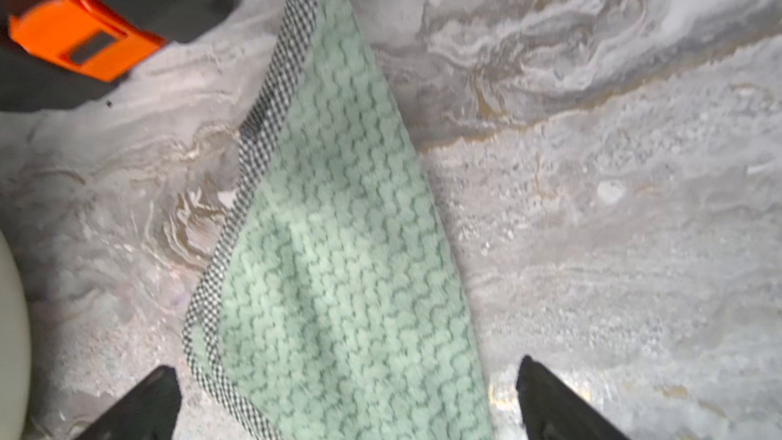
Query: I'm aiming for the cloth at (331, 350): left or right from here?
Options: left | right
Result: left
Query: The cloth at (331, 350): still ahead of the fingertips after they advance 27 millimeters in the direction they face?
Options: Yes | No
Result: Yes
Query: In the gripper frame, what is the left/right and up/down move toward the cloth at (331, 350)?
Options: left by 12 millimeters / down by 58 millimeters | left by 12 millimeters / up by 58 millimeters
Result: left by 12 millimeters / down by 58 millimeters
